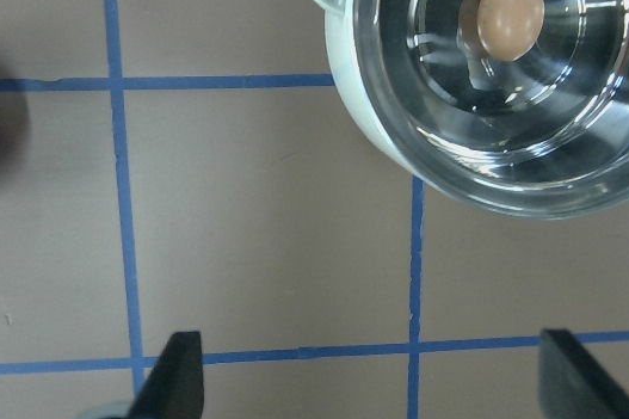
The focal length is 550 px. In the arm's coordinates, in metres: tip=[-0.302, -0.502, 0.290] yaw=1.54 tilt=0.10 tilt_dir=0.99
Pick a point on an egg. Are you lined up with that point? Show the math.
Egg: pixel (510, 8)
Spot straight below the gripper: (309, 159)
Gap right in the picture: about 0.132 m
Gap up in the picture: about 0.114 m
Picture right, in the arm's axes = (cos(yaw), sin(yaw)) = (cos(1.54), sin(1.54)) = (0.031, 1.000)
Picture up, in the arm's axes = (-sin(yaw), cos(yaw)) = (-1.000, 0.031)
Move = gap right * picture right + gap up * picture up = 0.132 * (0.031, 1.000) + 0.114 * (-1.000, 0.031) = (-0.110, 0.136) m
Goal = tip + move = (-0.302, -0.502) + (-0.110, 0.136) = (-0.412, -0.366) m
Distance to move = sqrt((-0.110)^2 + 0.136^2) = 0.175 m
Lined up (within 0.02 m)? 0.175 >= 0.02, so no
